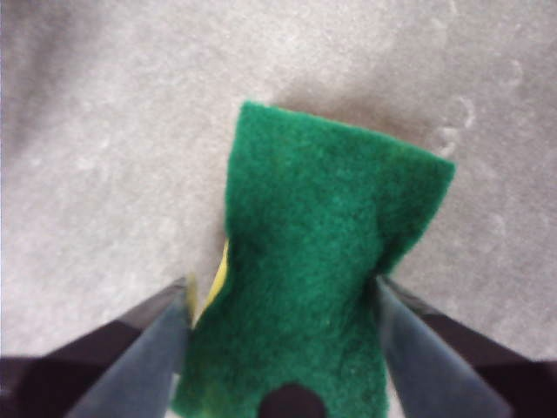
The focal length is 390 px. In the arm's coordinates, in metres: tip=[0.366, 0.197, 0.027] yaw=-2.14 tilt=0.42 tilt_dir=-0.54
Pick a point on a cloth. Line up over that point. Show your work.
Cloth: at (322, 262)
Spot straight below the gripper: (285, 283)
Offset right in the picture ~ 0.011 m
Offset up in the picture ~ 0.008 m
Picture right, in the arm's axes = (cos(yaw), sin(yaw)) = (cos(-2.14), sin(-2.14)) = (-0.539, -0.842)
Picture up, in the arm's axes = (-sin(yaw), cos(yaw)) = (0.842, -0.539)
Move = offset right * picture right + offset up * picture up = 0.011 * (-0.539, -0.842) + 0.008 * (0.842, -0.539) = (0.001, -0.014) m
Target = tip + move = (0.366, 0.197) + (0.001, -0.014) = (0.367, 0.183) m
Distance to move = sqrt(0.001**2 + (-0.014)**2) = 0.014 m
Lined up already (within 0.02 m)? 0.014 < 0.02, so yes
